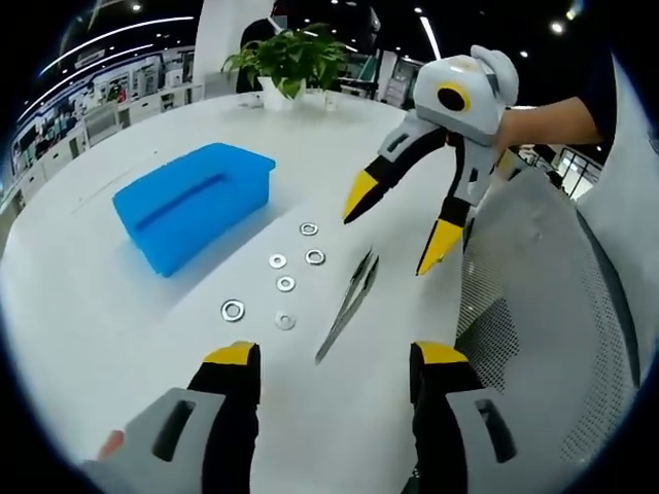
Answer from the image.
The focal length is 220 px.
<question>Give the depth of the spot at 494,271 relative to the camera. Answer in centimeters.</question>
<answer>approx. 23.1 centimeters</answer>
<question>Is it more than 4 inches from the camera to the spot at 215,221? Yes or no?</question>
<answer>yes</answer>
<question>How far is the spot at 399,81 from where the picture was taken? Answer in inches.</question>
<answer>approx. 186.3 inches</answer>
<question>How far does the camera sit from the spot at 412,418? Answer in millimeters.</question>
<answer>approx. 112 millimeters</answer>
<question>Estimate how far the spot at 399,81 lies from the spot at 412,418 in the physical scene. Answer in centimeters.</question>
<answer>approx. 699.7 centimeters</answer>
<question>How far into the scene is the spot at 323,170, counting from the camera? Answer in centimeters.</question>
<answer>approx. 33.6 centimeters</answer>
